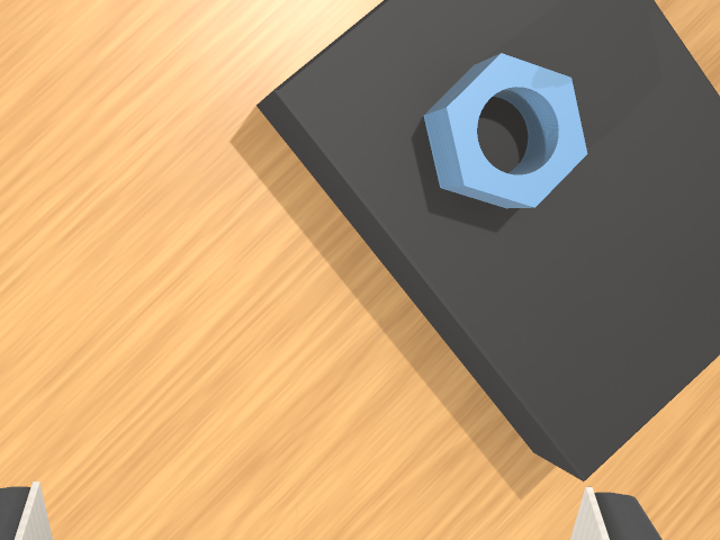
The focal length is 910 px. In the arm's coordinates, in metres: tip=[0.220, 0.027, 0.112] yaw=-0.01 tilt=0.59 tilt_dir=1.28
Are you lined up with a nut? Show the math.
Nut: at (540, 116)
Spot straight below the gripper: (224, 372)
Offset right in the image ≈ 0.072 m
Offset up in the image ≈ 0.070 m
Image right, in the arm's axes = (cos(yaw), sin(yaw)) = (cos(-0.01), sin(-0.01)) = (1.000, -0.010)
Image up, in the arm's axes = (-sin(yaw), cos(yaw)) = (0.010, 1.000)
Move = offset right * image right + offset up * image up = 0.072 * (1.000, -0.010) + 0.070 * (0.010, 1.000) = (0.073, 0.069) m
New position = tip + move = (0.220, 0.027) + (0.073, 0.069) = (0.293, 0.096) m
Length of the move = sqrt(0.073^2 + 0.069^2) = 0.100 m
Lined up (within 0.02 m)? 0.100 >= 0.02, so no
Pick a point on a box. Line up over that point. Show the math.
Box: at (596, 252)
Spot straight below the gripper: (224, 372)
Offset right in the image ≈ 0.094 m
Offset up in the image ≈ 0.036 m
Image right, in the arm's axes = (cos(yaw), sin(yaw)) = (cos(-0.01), sin(-0.01)) = (1.000, -0.010)
Image up, in the arm's axes = (-sin(yaw), cos(yaw)) = (0.010, 1.000)
Move = offset right * image right + offset up * image up = 0.094 * (1.000, -0.010) + 0.036 * (0.010, 1.000) = (0.094, 0.035) m
New position = tip + move = (0.220, 0.027) + (0.094, 0.035) = (0.314, 0.062) m
Length of the move = sqrt(0.094^2 + 0.035^2) = 0.100 m
Lined up before the move (within 0.02 m)? 0.100 >= 0.02, so no
